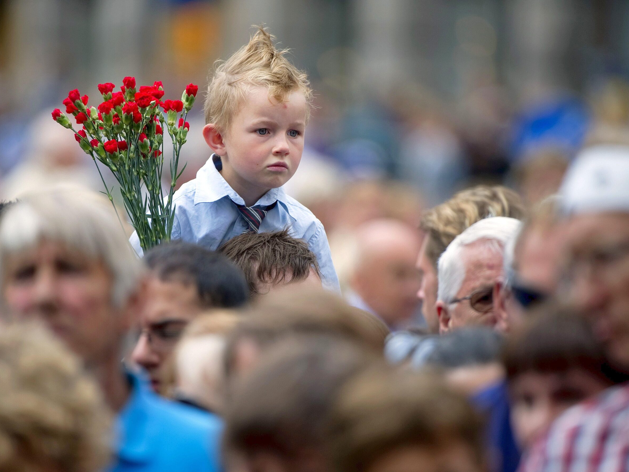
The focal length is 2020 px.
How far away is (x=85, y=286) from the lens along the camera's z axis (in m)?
5.09

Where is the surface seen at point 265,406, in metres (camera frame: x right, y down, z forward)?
(-0.10, 0.35, 4.10)

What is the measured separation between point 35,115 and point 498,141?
10.5 metres

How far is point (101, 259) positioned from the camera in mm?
5124

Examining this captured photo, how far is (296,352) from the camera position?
4.33 meters

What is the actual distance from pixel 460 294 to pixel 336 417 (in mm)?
3417

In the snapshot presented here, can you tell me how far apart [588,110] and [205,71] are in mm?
17439

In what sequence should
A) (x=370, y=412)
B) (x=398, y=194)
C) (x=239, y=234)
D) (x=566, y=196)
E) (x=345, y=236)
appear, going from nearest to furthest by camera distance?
(x=370, y=412) < (x=566, y=196) < (x=239, y=234) < (x=345, y=236) < (x=398, y=194)

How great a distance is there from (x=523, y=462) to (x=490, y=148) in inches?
898

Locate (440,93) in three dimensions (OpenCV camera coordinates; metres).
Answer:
(2.55, -2.87, 40.90)

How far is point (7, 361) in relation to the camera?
432 centimetres

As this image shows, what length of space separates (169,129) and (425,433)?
431cm

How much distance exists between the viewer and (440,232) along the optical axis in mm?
8381

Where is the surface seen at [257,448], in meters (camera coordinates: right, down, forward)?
(-0.12, 0.43, 4.13)

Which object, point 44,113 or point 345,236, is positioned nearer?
point 345,236

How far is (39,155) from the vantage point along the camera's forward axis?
2039cm

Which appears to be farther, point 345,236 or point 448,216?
point 345,236

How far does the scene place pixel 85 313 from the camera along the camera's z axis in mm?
5108

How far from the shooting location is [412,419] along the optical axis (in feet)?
12.6

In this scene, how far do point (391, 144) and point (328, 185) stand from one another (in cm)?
1036

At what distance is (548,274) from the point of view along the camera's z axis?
568cm

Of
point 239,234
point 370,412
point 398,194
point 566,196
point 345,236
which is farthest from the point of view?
point 398,194

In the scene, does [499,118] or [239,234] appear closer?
[239,234]
